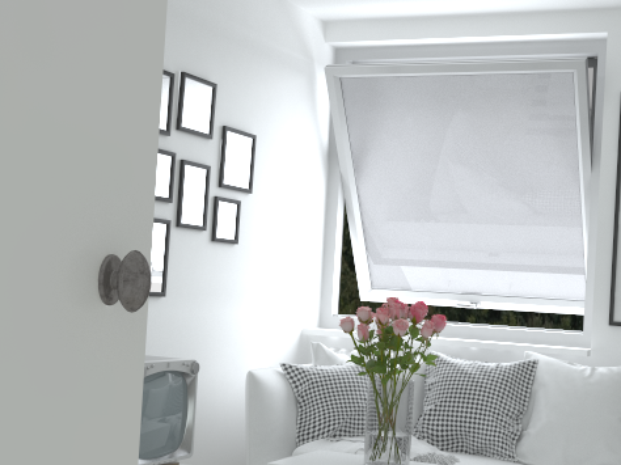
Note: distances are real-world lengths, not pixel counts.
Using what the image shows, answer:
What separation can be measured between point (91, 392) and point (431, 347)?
16.2 ft

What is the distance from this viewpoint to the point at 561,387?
16.0 ft

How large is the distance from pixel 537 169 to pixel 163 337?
2096mm

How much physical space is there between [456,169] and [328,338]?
1066 mm

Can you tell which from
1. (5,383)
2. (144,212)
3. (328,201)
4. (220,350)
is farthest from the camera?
(328,201)

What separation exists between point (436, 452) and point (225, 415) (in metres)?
0.97

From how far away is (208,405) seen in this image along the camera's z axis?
4996mm

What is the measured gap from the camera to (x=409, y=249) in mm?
6133

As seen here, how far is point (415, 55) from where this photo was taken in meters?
5.92

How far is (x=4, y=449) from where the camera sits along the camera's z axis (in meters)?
0.69

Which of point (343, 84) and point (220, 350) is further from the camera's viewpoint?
point (343, 84)

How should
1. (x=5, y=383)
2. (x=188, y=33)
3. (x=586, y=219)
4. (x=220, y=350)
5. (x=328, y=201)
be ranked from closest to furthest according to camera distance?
1. (x=5, y=383)
2. (x=188, y=33)
3. (x=220, y=350)
4. (x=586, y=219)
5. (x=328, y=201)

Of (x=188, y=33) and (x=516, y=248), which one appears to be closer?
(x=188, y=33)

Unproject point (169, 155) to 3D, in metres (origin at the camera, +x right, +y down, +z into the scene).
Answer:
(-0.56, -0.31, 4.61)

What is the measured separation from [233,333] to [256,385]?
398mm

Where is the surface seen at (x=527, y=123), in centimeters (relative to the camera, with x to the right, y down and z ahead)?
(103, -52, 556)

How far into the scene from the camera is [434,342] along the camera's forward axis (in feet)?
18.2

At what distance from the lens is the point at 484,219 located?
19.3 ft

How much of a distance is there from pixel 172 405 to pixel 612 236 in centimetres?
235

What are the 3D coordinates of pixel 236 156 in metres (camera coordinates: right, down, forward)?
(-0.33, -0.33, 5.13)

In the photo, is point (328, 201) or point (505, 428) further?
point (328, 201)

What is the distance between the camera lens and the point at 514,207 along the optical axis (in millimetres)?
5786

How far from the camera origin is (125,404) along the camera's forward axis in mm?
788
